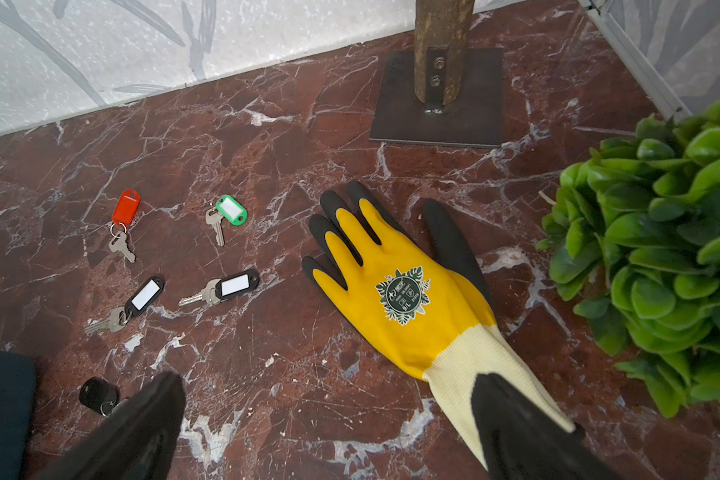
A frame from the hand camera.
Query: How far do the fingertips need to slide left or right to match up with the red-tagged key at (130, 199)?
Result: 26.2 centimetres left.
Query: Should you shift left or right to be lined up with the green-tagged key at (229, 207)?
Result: Left.
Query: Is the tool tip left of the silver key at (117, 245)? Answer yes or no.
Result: No.
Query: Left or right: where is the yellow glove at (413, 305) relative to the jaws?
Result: Right.
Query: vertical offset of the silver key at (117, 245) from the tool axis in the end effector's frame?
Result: 12.1 centimetres down.
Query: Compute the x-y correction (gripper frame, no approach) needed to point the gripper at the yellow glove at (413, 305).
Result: 7.1 centimetres right, then 9.0 centimetres down.
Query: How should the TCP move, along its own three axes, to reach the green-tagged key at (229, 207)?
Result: 12.1 centimetres left, then 7.4 centimetres down, then 27.1 centimetres forward.
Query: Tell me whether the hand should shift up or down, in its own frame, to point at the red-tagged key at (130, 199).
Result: Down.
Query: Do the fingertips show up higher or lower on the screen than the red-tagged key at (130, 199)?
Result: Lower.
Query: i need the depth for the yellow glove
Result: Around 25.3 centimetres.
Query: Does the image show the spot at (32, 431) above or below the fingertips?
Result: Below.
